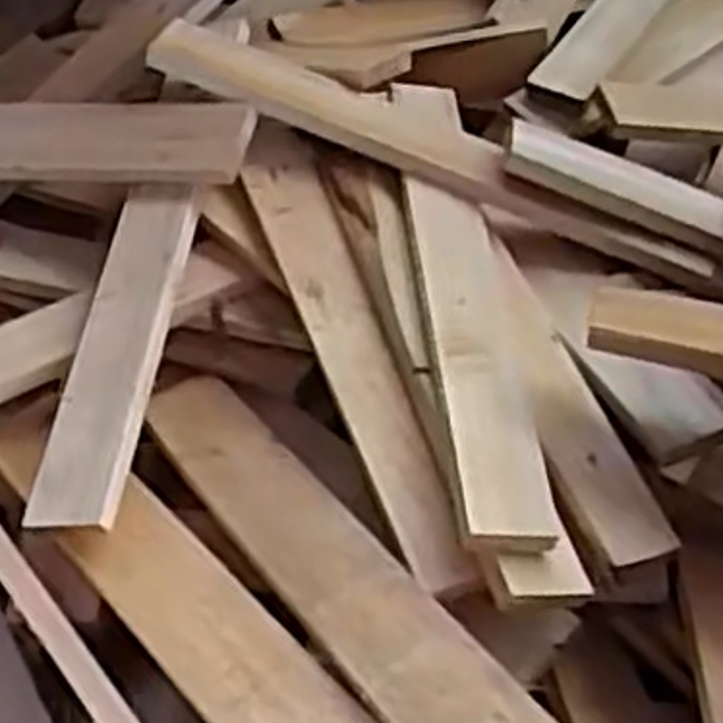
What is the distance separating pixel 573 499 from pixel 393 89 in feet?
1.560

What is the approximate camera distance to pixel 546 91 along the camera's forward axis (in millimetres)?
1198

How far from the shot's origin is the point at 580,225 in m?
1.053

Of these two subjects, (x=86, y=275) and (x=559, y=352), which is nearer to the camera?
(x=559, y=352)

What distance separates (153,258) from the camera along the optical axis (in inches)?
40.19

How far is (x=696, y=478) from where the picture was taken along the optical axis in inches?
36.00

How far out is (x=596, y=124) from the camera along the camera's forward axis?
3.929 ft

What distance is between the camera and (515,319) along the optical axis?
37.43 inches

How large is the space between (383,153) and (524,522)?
41.2 centimetres

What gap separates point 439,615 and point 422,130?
0.477 meters

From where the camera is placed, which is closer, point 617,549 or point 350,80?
point 617,549

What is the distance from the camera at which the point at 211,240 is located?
3.512 feet

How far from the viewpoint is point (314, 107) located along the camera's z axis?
107.5 centimetres

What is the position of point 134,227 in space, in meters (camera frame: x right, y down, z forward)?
(-0.200, -0.118, 1.063)

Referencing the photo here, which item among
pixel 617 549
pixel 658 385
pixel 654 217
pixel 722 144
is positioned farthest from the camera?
pixel 722 144

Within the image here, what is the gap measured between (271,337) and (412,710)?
0.410 metres

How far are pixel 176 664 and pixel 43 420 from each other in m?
0.329

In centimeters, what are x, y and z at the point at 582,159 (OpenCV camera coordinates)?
(19.3, -17.6, 104.7)

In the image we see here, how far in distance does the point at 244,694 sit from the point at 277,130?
1.697 ft

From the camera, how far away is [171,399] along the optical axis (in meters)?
1.053

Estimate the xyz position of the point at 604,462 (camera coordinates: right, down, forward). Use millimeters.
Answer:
(178, 74, 891)

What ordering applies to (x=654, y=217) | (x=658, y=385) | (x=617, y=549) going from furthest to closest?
1. (x=654, y=217)
2. (x=658, y=385)
3. (x=617, y=549)

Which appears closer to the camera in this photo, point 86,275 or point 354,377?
point 354,377
